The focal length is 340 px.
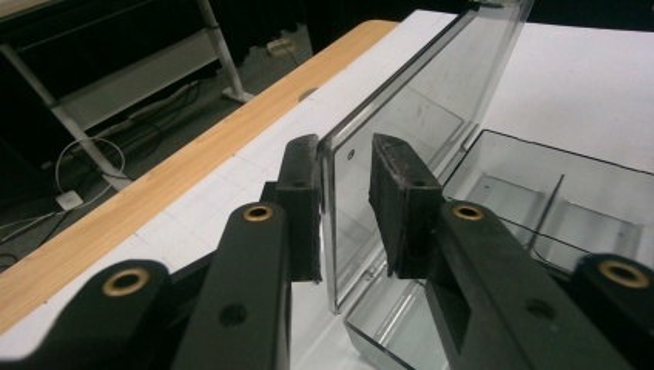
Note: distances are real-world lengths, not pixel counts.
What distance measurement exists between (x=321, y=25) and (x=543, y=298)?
54.00 inches

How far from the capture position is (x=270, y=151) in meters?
0.35

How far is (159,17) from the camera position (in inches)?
57.07

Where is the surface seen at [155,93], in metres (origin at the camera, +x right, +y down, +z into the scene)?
(-0.850, -0.456, 1.639)

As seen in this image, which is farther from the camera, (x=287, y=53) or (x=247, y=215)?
(x=287, y=53)

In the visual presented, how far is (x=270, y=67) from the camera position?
2031 mm

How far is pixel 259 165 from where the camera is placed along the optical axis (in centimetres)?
34.1

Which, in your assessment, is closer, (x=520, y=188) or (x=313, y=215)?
(x=313, y=215)

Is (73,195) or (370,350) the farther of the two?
(73,195)

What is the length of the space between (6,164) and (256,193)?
143.2 centimetres

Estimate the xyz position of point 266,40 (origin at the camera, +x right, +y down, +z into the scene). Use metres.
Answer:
(-0.393, -0.924, 2.124)

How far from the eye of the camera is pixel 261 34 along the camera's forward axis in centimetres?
211.4

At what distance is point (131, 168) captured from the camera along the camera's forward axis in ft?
5.07

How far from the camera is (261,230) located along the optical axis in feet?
0.23

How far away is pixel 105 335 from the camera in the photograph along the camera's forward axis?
0.154 ft

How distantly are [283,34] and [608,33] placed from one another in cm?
220.5

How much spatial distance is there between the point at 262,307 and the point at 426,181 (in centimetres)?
5.2
